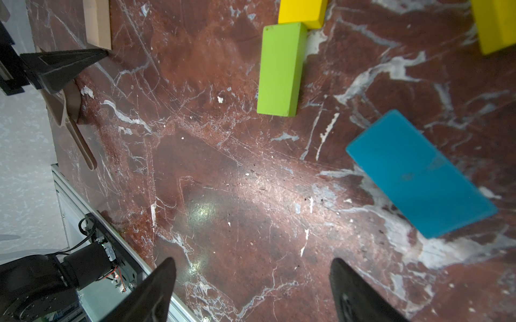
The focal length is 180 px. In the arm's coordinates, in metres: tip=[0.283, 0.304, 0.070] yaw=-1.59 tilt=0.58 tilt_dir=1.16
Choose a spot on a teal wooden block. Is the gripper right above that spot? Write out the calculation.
Teal wooden block: at (418, 173)
Going straight down, the gripper lands at: (292, 211)
Error right in the image ~ 0.067 m
Error up in the image ~ 0.045 m
Image right, in the arm's axes = (cos(yaw), sin(yaw)) = (cos(-1.59), sin(-1.59)) = (-0.019, -1.000)
Image up, in the arm's axes = (-sin(yaw), cos(yaw)) = (1.000, -0.019)
Move = error right * image right + error up * image up = 0.067 * (-0.019, -1.000) + 0.045 * (1.000, -0.019) = (0.044, -0.068) m
New position = tip + move = (0.283, 0.304) + (0.044, -0.068) = (0.327, 0.236) m
Length of the move = sqrt(0.044**2 + (-0.068)**2) = 0.081 m
Lined up (within 0.02 m)? 0.081 >= 0.02, so no
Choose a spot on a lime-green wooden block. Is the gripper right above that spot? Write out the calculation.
Lime-green wooden block: at (280, 70)
Going straight down, the gripper lands at: (292, 211)
Error right in the image ~ -0.010 m
Error up in the image ~ 0.097 m
Image right, in the arm's axes = (cos(yaw), sin(yaw)) = (cos(-1.59), sin(-1.59)) = (-0.019, -1.000)
Image up, in the arm's axes = (-sin(yaw), cos(yaw)) = (1.000, -0.019)
Move = error right * image right + error up * image up = -0.010 * (-0.019, -1.000) + 0.097 * (1.000, -0.019) = (0.097, 0.008) m
New position = tip + move = (0.283, 0.304) + (0.097, 0.008) = (0.380, 0.312) m
Length of the move = sqrt(0.097**2 + 0.008**2) = 0.097 m
Lined up (within 0.02 m)? 0.097 >= 0.02, so no
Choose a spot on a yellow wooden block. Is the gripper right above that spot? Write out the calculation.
Yellow wooden block: at (301, 11)
Going straight down, the gripper lands at: (292, 211)
Error right in the image ~ 0.002 m
Error up in the image ~ 0.125 m
Image right, in the arm's axes = (cos(yaw), sin(yaw)) = (cos(-1.59), sin(-1.59)) = (-0.019, -1.000)
Image up, in the arm's axes = (-sin(yaw), cos(yaw)) = (1.000, -0.019)
Move = error right * image right + error up * image up = 0.002 * (-0.019, -1.000) + 0.125 * (1.000, -0.019) = (0.125, -0.004) m
New position = tip + move = (0.283, 0.304) + (0.125, -0.004) = (0.408, 0.300) m
Length of the move = sqrt(0.125**2 + (-0.004)**2) = 0.125 m
Lined up (within 0.02 m)? 0.125 >= 0.02, so no
